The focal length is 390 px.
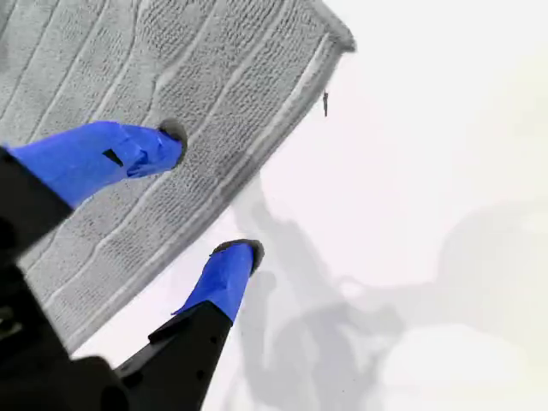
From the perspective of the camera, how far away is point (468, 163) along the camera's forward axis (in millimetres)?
153

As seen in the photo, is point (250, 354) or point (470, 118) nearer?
point (470, 118)

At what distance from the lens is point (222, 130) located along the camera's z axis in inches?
7.15

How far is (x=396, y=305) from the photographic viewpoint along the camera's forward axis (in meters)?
0.165

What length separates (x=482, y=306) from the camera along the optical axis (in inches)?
6.07

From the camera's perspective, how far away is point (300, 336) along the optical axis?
0.181 meters

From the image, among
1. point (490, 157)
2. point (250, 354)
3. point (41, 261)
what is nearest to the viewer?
point (490, 157)

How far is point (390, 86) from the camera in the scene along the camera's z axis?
15.8cm

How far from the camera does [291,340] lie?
0.602ft

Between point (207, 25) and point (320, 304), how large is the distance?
13.5 centimetres

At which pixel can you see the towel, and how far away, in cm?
(342, 38), 16.1 cm

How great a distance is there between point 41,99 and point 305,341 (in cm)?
20.2

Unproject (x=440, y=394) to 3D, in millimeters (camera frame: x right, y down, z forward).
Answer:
(68, 79, 162)

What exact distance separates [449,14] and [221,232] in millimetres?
133

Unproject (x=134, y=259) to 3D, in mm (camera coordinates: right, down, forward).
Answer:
(-79, 30, 214)

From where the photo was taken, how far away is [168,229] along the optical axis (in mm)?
200

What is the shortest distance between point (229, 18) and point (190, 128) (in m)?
0.052

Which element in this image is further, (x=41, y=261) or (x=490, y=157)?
(x=41, y=261)
